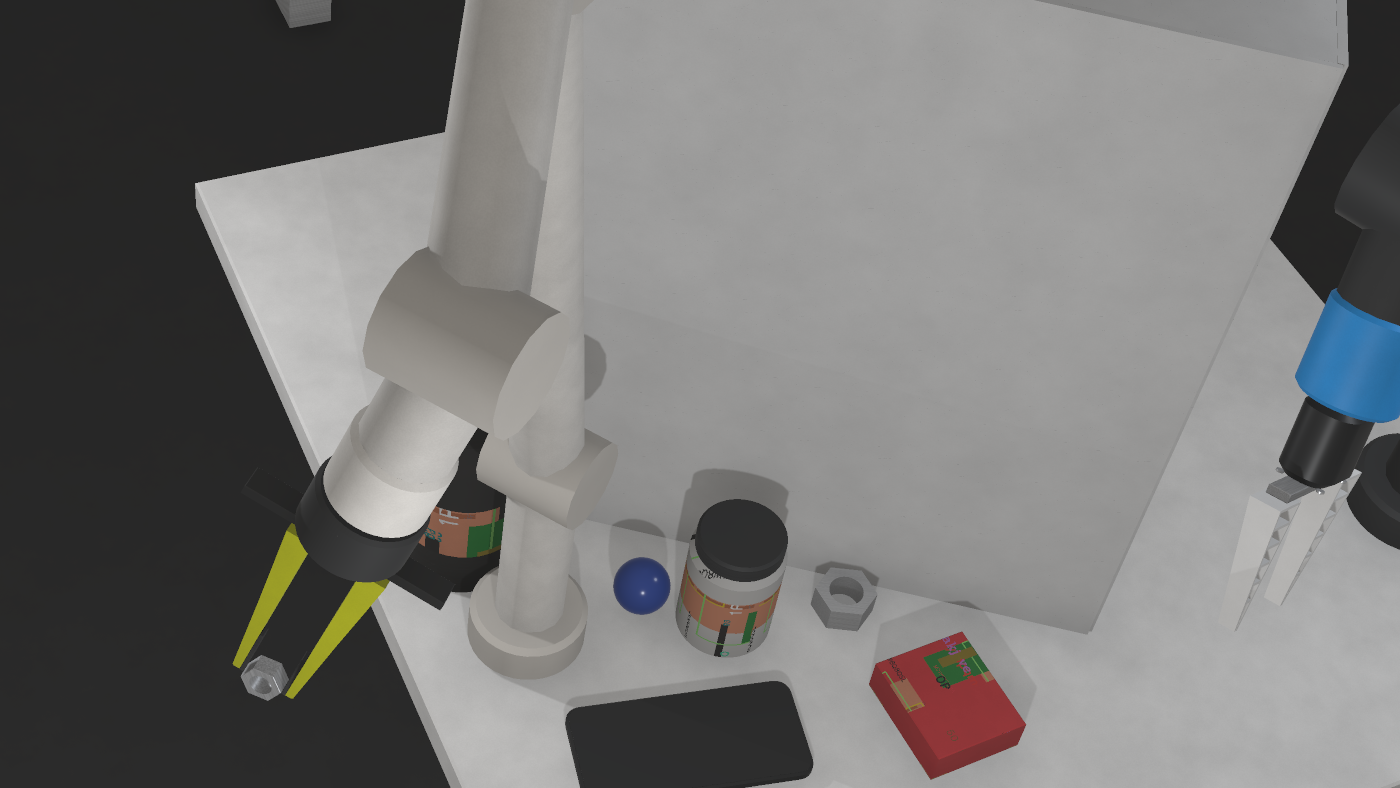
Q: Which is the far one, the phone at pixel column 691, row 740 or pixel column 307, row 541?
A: It's the phone at pixel column 691, row 740.
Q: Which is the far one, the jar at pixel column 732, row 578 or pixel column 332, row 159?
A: It's pixel column 332, row 159.
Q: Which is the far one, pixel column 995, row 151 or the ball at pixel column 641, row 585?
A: It's the ball at pixel column 641, row 585.
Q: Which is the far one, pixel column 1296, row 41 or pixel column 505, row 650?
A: It's pixel column 505, row 650.
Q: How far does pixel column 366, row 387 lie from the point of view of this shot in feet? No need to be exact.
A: 5 feet.
